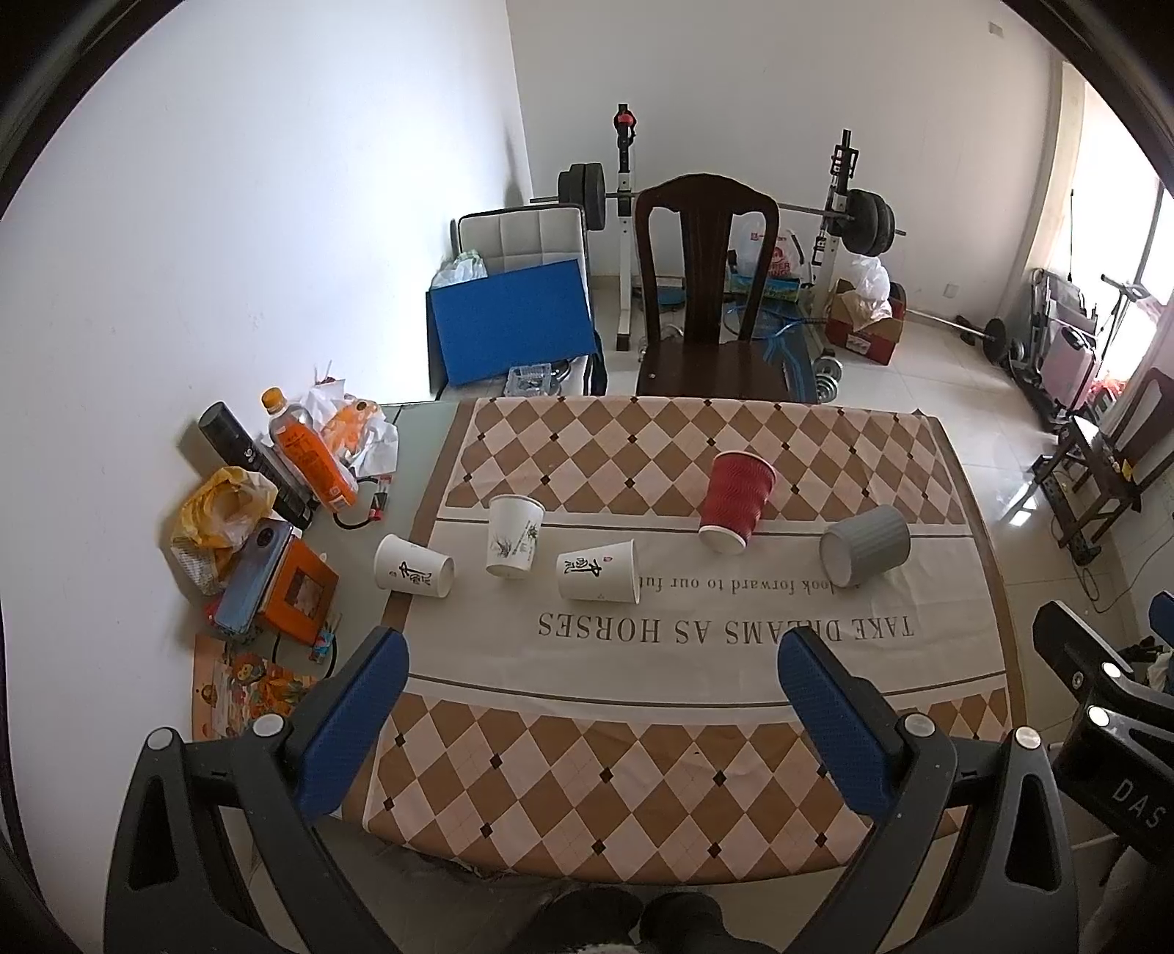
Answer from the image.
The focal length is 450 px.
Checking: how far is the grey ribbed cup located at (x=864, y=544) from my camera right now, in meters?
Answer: 0.463 meters.
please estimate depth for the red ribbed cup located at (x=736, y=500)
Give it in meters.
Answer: 0.531 meters.
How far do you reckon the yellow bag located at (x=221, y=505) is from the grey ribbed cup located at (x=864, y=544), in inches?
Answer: 32.5 inches.
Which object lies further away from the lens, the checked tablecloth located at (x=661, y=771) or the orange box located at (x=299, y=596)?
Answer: The orange box.
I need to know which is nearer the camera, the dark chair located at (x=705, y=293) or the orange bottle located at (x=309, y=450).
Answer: The orange bottle.
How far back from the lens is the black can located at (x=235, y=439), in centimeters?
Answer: 47.0 centimeters.
